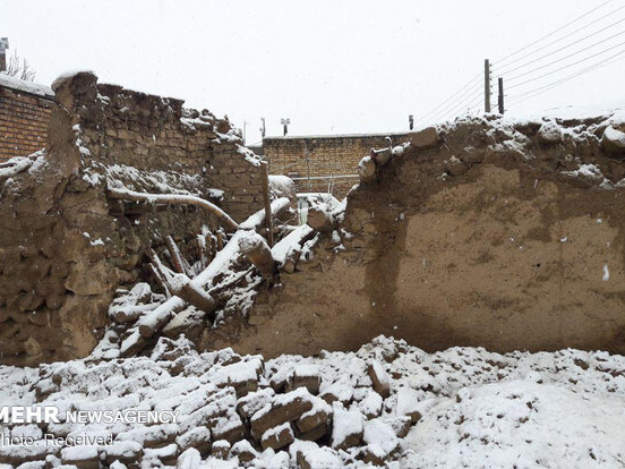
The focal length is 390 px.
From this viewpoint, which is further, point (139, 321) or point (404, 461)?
point (139, 321)

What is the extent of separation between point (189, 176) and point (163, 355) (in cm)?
309

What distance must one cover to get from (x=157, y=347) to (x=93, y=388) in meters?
0.70

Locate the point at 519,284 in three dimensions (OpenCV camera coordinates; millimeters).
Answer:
(1703, 415, 3227)

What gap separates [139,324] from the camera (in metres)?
3.89

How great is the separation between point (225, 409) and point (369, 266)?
167cm

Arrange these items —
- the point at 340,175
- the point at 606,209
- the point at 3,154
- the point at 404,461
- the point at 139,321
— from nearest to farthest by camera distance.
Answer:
the point at 404,461 → the point at 606,209 → the point at 139,321 → the point at 3,154 → the point at 340,175

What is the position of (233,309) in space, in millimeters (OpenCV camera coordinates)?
(-770, 739, 3885)

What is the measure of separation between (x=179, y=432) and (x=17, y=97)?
304 inches

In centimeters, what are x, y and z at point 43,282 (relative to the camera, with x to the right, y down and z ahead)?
(-276, 49, 410)

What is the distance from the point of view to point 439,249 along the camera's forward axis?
3398 mm

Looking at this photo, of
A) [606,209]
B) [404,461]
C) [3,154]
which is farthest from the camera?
[3,154]

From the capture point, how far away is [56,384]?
3319 mm

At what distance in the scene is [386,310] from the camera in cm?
351

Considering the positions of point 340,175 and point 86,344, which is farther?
point 340,175

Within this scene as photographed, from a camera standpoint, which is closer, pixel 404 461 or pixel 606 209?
pixel 404 461

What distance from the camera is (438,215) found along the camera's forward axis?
3.40m

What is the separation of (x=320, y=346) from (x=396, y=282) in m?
0.91

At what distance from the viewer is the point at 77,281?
4.02 meters

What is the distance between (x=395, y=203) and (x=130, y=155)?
3.35 metres

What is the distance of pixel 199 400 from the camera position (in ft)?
8.89

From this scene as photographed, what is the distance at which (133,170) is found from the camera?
4.84 metres

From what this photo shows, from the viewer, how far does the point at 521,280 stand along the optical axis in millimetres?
3223
